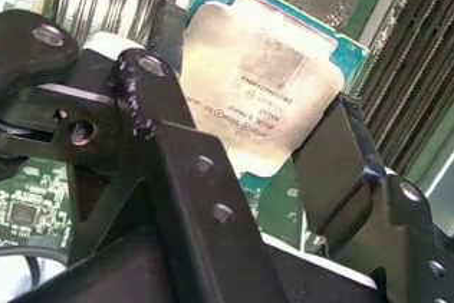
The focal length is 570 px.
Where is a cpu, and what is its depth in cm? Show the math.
Pixel: (265, 85)
Edge pixels: (188, 22), (315, 126)
Apparent size = √((315 − 188)² + (126 − 22)²) = 164 px
Actual size ≈ 4.3 cm
Distance from the camera = focal length × actual size / apparent size = 570 × 4.3 / 164 = 14.9 cm
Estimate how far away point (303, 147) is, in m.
0.150
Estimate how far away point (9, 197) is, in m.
0.254
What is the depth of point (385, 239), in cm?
10.3
